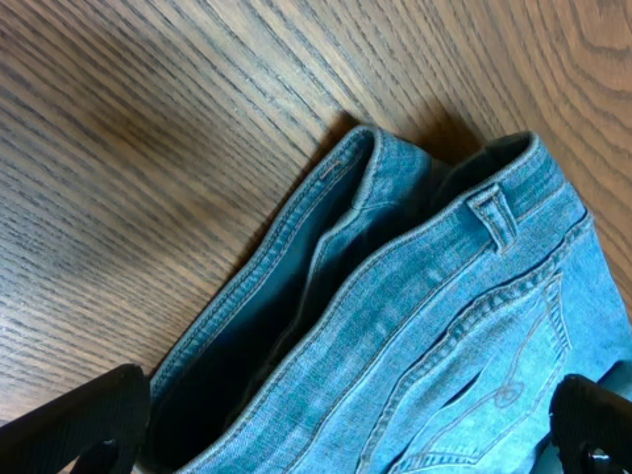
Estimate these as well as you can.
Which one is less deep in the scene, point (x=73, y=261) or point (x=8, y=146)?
Point (x=8, y=146)
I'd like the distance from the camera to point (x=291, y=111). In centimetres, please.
15.2 cm
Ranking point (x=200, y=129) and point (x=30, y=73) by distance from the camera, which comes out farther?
Point (x=200, y=129)
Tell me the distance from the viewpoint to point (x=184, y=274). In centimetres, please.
16.4 cm
